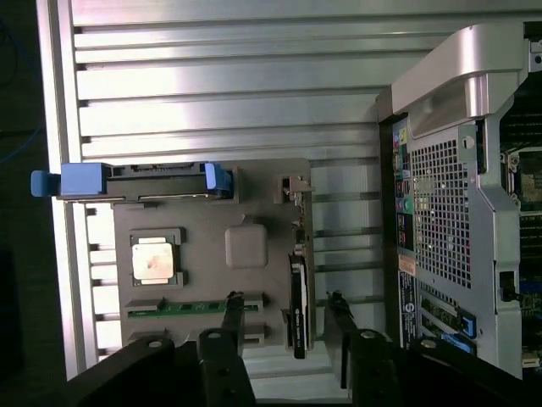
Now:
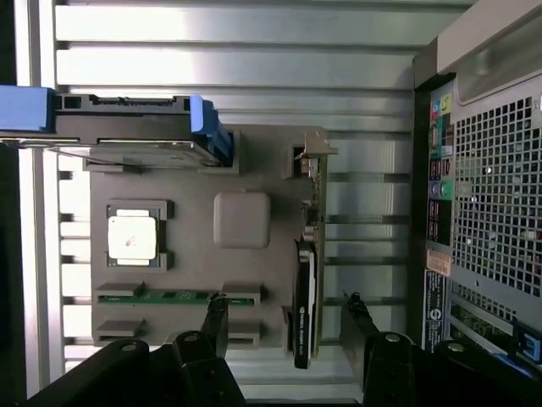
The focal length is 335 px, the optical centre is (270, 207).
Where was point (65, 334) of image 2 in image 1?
[99, 346]
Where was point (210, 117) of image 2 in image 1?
[219, 176]
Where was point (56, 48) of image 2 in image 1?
[78, 106]
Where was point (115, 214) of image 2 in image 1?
[137, 243]
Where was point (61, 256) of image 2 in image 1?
[92, 280]
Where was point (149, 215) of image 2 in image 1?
[166, 241]
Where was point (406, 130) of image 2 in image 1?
[375, 155]
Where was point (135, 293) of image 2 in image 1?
[158, 307]
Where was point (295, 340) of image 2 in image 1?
[293, 336]
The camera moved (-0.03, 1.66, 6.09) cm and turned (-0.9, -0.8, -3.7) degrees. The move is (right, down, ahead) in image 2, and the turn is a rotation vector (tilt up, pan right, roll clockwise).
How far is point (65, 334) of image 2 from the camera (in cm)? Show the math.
Match in image 1: (99, 346)
Lens distortion: small
With the camera's turn undone = (99, 346) rotated by (0.9, 0.8, 3.7) degrees = (98, 328)
Parallax in x = 98 - 65 = 33 px
Pixels from centre = 98 - 270 = -172 px
Depth = (focal length * move right - pixels from centre * move ahead) / parallax = (335 * (-0.03) - (-172) * 6.09) / 33 = (-10.05 - (-1047.48)) / 33 = 1037.43 / 33 = 31.4 cm
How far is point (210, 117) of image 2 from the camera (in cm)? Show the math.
Match in image 1: (219, 176)
Lens distortion: small
With the camera's turn undone = (219, 176) rotated by (0.9, 0.8, 3.7) degrees = (226, 168)
Parallax in y = 168 - 117 = 51 px
Pixels from centre = 168 - 207 = -39 px
Depth = (focal length * move down - pixels from centre * move ahead) / parallax = (335 * 1.66 - (-39) * 6.09) / 51 = (556.1 - (-237.51)) / 51 = 793.61 / 51 = 15.6 cm
